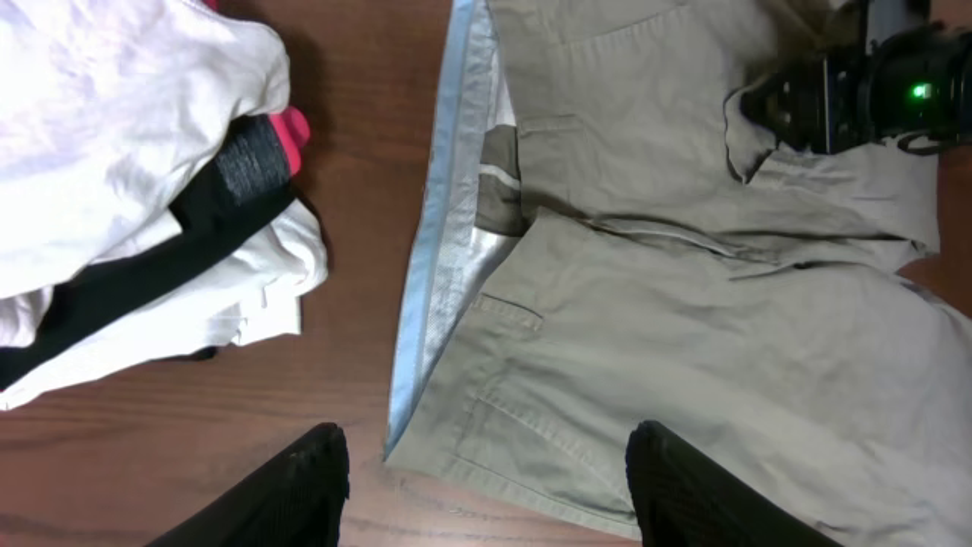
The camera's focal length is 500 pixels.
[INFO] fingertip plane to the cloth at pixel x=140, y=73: 7.4 in
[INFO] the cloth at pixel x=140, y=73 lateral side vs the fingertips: left
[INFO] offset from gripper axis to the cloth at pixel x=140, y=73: 6.8 in to the left, 2.2 in up
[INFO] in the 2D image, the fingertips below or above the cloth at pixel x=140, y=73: below
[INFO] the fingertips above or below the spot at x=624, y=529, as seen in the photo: above
